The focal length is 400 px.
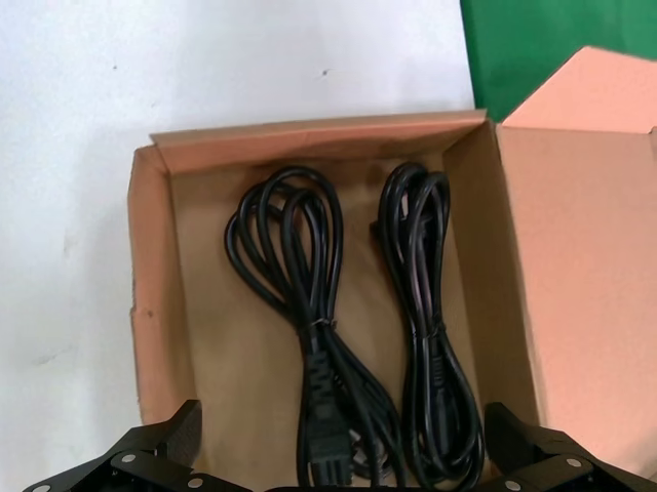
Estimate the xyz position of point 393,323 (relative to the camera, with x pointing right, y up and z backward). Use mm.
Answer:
(39, -47, -253)

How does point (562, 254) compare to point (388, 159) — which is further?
point (388, 159)

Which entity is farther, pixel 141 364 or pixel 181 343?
pixel 181 343

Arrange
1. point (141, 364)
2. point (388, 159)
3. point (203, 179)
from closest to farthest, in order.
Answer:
point (141, 364)
point (203, 179)
point (388, 159)

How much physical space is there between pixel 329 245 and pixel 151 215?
0.095m

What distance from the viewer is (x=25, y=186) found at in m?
0.215

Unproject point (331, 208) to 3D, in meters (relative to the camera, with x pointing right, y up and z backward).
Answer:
(0.000, 0.023, -0.236)

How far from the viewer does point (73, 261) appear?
21.8 cm

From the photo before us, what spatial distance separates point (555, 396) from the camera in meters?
0.218

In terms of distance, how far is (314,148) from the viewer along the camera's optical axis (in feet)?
0.739

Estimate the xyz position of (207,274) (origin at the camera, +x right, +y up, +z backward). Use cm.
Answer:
(-7.0, -1.5, -23.0)

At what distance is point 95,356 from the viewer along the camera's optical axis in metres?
0.218

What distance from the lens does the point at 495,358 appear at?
240mm

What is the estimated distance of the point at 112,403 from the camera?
0.218 m

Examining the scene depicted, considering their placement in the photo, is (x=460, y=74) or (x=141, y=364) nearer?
(x=141, y=364)

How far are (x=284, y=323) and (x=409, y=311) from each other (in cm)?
7.3

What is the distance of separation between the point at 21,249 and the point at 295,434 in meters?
0.183

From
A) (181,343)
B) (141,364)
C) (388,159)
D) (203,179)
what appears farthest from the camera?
(388,159)

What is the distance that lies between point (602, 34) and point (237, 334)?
1.160ft

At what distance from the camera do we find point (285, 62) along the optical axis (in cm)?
25.3

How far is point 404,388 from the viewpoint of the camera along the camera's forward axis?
0.245 meters

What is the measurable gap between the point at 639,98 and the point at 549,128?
6.9 cm
